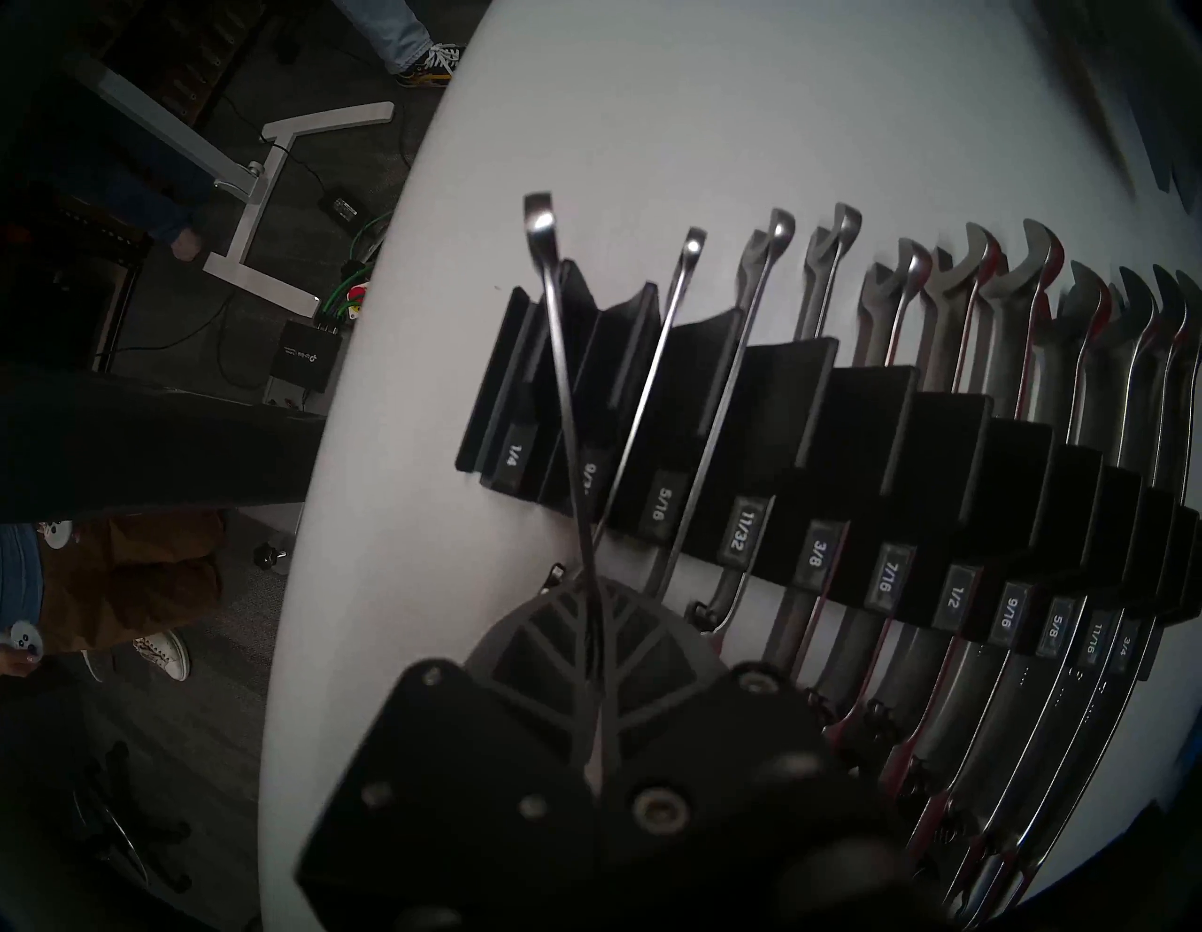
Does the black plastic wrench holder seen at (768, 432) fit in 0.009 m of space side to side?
No
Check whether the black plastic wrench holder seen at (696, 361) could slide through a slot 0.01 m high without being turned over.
No
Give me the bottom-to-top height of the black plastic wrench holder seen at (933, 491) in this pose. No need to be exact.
0.03 m
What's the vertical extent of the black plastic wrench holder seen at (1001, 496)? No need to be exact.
0.03 m
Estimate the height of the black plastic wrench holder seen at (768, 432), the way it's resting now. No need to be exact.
0.03 m
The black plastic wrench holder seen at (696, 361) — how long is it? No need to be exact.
0.06 m
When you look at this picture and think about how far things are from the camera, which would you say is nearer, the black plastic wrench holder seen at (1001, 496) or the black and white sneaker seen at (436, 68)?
The black plastic wrench holder
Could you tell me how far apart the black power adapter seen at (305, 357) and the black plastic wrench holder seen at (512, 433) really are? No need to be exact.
0.76 m
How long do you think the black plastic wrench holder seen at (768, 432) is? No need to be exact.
0.06 m
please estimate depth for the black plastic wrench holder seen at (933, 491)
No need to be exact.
0.10 m
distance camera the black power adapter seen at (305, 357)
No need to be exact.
0.71 m
